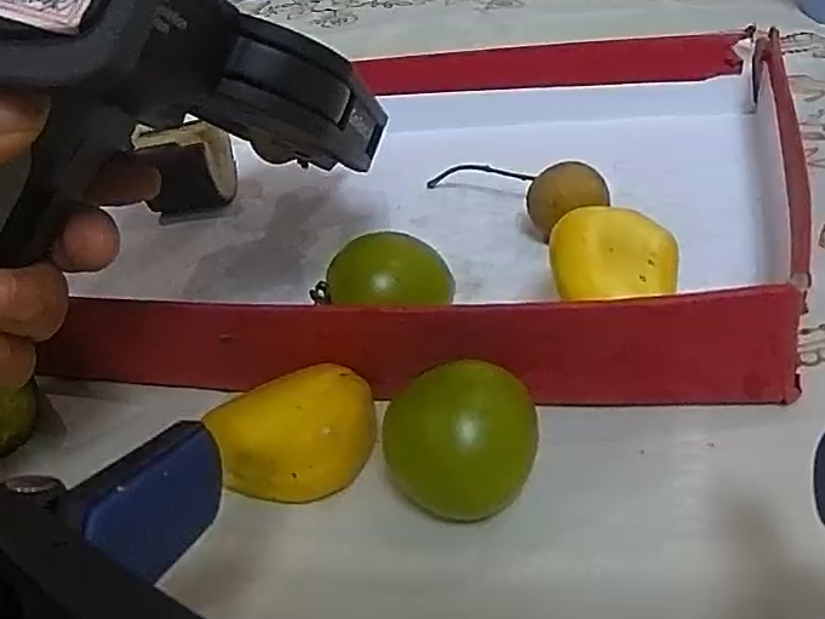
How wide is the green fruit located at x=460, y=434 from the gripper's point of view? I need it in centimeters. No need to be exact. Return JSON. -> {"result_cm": 3}
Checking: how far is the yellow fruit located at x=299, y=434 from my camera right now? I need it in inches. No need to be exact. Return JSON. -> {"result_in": 8}
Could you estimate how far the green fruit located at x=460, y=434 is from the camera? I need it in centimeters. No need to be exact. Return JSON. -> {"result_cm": 18}
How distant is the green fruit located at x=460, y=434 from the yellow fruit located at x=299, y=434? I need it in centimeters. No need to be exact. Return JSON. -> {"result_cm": 4}
